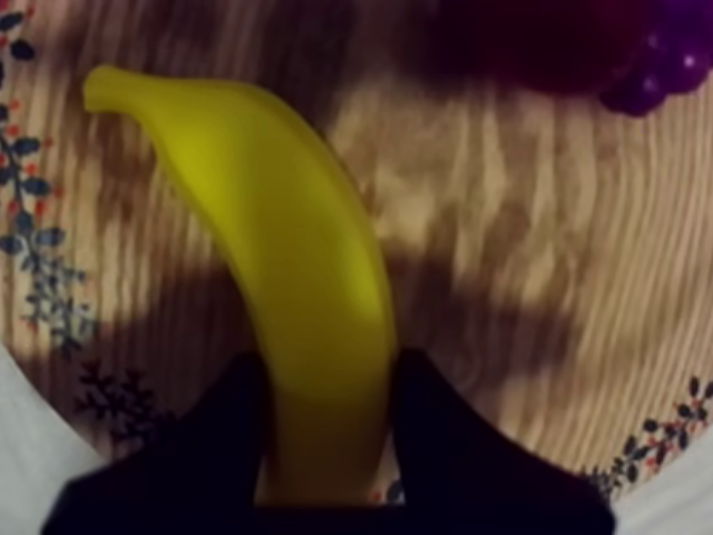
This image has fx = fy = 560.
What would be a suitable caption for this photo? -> A robot's gripper reaches for a toy banana on a round wood-patterned surface.
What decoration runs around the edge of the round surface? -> It has a border of dark leafy sprigs with small red berries.
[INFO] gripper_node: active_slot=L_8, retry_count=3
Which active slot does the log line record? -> Slot L_8
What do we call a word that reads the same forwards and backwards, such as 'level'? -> A word that reads the same in both directions is called a palindrome.
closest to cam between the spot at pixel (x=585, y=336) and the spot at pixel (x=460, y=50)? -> The spot at pixel (x=460, y=50)
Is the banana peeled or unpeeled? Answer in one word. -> Unpeeled
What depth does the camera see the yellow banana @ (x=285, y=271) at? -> About 4.2in
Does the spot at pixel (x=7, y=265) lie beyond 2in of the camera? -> Yes
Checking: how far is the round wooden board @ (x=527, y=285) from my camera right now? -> About 6.1in
